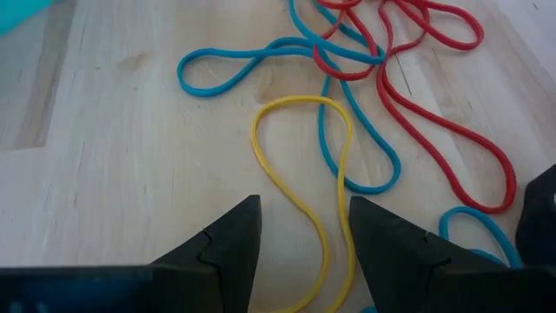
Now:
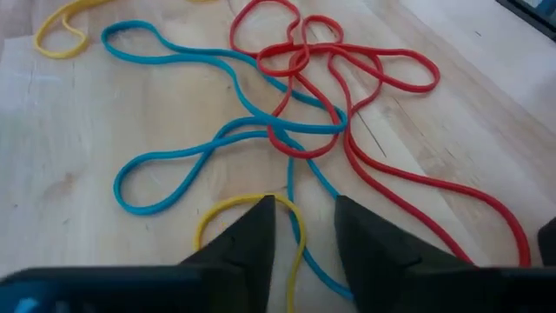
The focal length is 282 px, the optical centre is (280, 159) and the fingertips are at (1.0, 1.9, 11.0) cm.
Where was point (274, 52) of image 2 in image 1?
out of view
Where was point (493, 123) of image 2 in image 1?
[521, 89]
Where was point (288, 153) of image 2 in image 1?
[326, 71]
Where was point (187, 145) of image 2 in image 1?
[241, 48]
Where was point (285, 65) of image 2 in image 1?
out of view
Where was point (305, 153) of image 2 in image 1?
[341, 74]
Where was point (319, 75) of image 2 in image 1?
[368, 15]
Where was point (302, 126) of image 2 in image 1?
[343, 50]
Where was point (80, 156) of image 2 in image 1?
[151, 40]
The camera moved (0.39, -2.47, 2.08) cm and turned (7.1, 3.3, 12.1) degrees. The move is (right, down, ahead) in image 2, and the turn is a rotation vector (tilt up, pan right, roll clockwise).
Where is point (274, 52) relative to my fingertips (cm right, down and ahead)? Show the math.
Match in image 1: out of view, so can't triangulate
Depth ≈ 15.9 cm
Right of the camera = (x − centre x) × depth / focal length = (274 − 280) × 15.9 / 282 = -0.3 cm
Down from the camera = (y − centre y) × depth / focal length = (52 − 159) × 15.9 / 282 = -6.0 cm
Offset = (right, down, depth) − fingertips = (-0.3, -6.0, 15.9) − (1.0, 1.9, 11.0) = (-1.3, -7.9, 4.9) cm
Between the fingers? no
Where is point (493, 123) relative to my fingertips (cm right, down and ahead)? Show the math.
Match in image 1: (521, 89)
Lens distortion: small
Without the rotation = (521, 89) rotated by (-7.1, -3.3, -12.1) degrees = (473, 84)
Parallax in y = 84 − 123 = -39 px
Pixels from centre = 84 − 159 = -75 px
Depth = (focal length × move down − pixels from centre × move ahead) / parallax = (282 × (-2.47) − (-75) × 2.08) / (-39) = (-696.54 − (-156)) / (-39) = -540.54 / (-39) = 13.9 cm
Right of the camera = (x − centre x) × depth / focal length = (493 − 280) × 13.9 / 282 = 10.5 cm
Down from the camera = (y − centre y) × depth / focal length = (123 − 159) × 13.9 / 282 = -1.8 cm
Offset = (right, down, depth) − fingertips = (10.5, -1.8, 13.9) − (1.0, 1.9, 11.0) = (9.5, -3.7, 2.9) cm
Between the fingers? no
